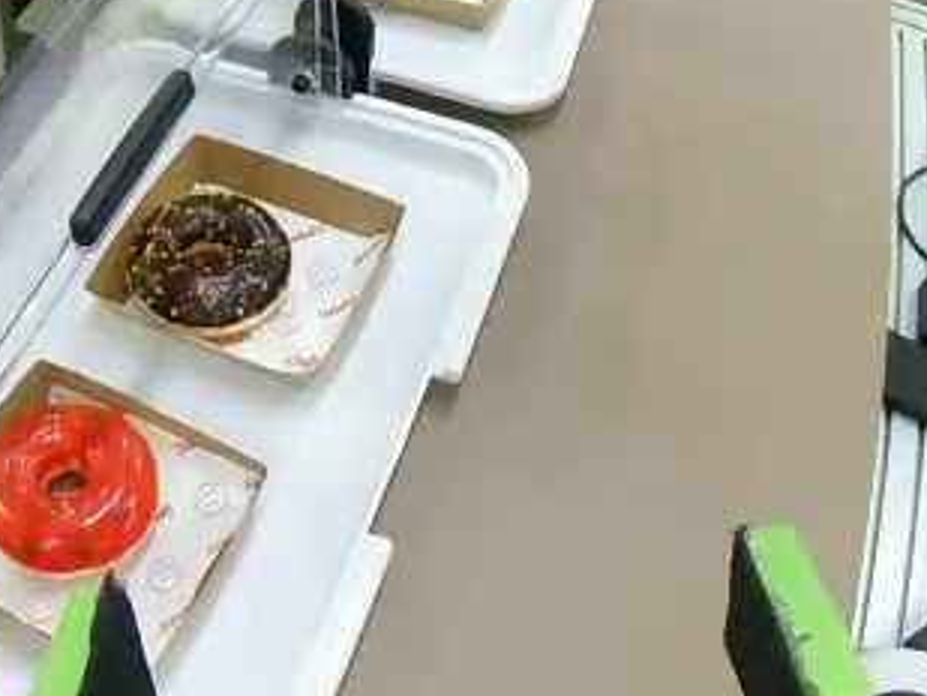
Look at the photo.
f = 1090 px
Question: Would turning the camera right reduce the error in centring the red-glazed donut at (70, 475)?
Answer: no

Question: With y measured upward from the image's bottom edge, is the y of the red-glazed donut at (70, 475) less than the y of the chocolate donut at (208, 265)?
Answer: yes

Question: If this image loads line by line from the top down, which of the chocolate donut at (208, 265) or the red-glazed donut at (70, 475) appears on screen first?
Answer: the chocolate donut

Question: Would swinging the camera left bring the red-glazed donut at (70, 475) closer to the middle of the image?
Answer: yes

